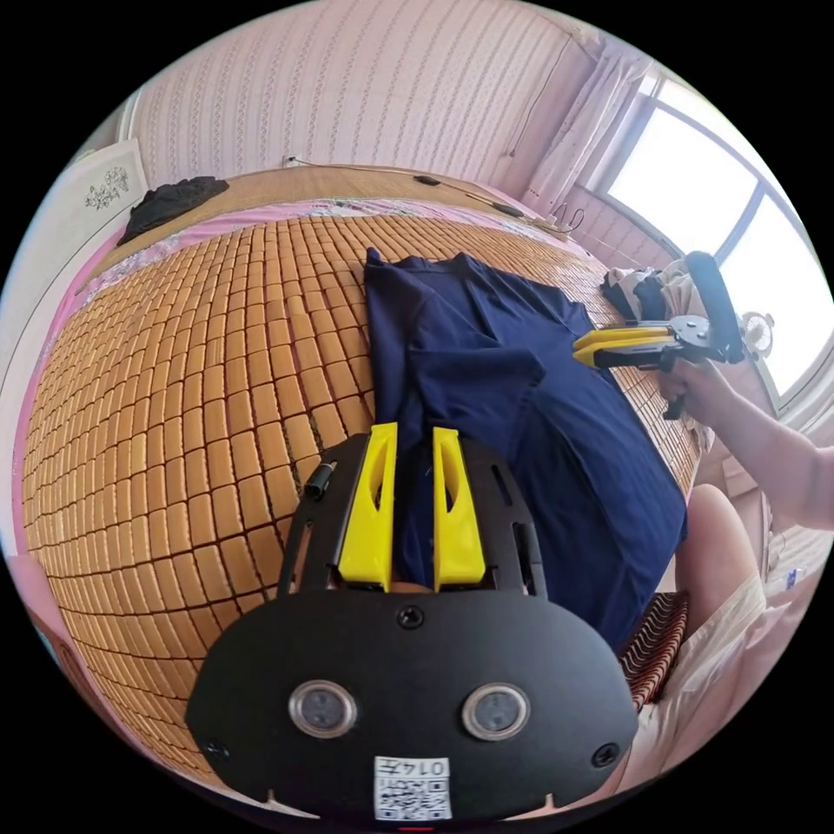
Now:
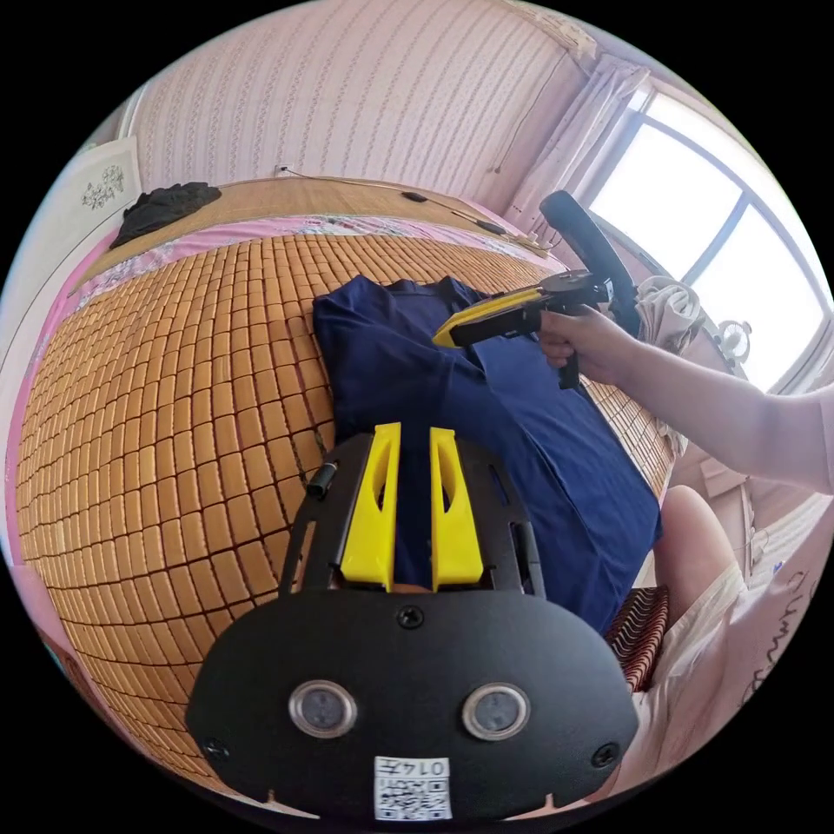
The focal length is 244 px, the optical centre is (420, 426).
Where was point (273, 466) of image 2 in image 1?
[261, 453]
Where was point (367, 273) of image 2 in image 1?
[375, 251]
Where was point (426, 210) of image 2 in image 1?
[440, 193]
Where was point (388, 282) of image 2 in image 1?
[397, 259]
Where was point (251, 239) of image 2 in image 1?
[255, 224]
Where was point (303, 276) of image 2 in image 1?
[306, 256]
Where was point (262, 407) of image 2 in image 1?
[254, 389]
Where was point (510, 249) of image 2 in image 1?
[528, 231]
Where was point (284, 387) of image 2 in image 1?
[279, 368]
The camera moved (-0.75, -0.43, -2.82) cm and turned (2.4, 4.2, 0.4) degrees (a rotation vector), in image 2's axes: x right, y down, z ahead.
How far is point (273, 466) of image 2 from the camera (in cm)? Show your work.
Match in image 1: (261, 453)
Lens distortion: too large to triangulate
Estimated depth: about 16.9 cm
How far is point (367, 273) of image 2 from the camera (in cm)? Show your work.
Match in image 1: (375, 251)
Lens distortion: too large to triangulate
Estimated depth: about 34.6 cm
